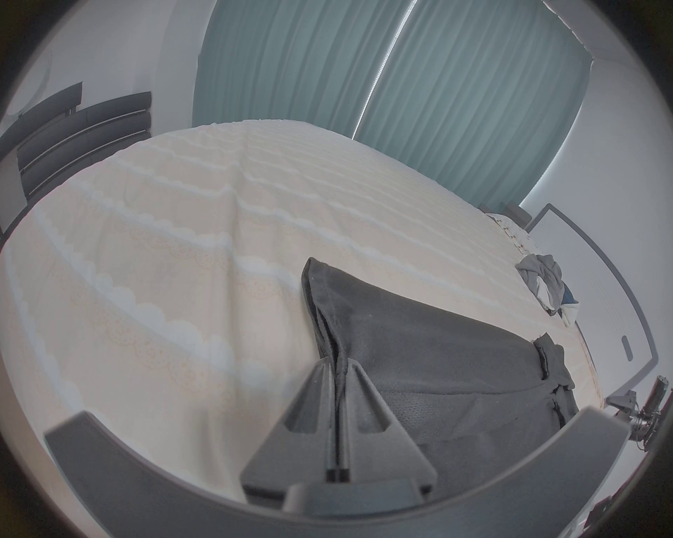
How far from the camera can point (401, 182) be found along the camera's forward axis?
54.8 cm

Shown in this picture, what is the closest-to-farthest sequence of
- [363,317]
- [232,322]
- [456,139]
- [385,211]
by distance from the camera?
[232,322] → [363,317] → [385,211] → [456,139]

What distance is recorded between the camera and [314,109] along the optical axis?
1.149 m

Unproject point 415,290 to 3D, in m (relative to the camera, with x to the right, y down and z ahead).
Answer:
(0.088, 0.024, 0.191)

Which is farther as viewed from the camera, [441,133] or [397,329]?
[441,133]

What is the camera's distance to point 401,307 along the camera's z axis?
0.156 meters

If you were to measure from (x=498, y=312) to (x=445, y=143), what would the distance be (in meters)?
1.532

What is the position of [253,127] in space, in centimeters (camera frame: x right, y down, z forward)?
(-26.6, -45.8, 46.3)

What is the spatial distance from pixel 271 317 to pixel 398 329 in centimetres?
9.8

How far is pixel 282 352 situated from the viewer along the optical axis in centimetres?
10.5

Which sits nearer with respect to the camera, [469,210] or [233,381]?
[233,381]

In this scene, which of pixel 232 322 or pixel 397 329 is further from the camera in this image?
pixel 397 329

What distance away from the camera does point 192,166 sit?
7.86 inches

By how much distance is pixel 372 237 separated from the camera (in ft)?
0.758

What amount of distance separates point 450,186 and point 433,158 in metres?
0.314

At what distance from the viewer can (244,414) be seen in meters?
0.074

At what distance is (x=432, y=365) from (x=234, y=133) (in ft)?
1.931

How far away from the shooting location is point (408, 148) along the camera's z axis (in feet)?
4.046

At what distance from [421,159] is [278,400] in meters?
1.705

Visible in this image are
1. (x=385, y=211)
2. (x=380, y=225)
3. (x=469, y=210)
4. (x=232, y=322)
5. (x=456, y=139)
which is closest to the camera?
(x=232, y=322)

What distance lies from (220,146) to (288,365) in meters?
0.396

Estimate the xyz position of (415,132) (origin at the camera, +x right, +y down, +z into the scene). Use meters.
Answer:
(0.624, -1.066, 1.137)

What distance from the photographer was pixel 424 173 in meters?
1.343
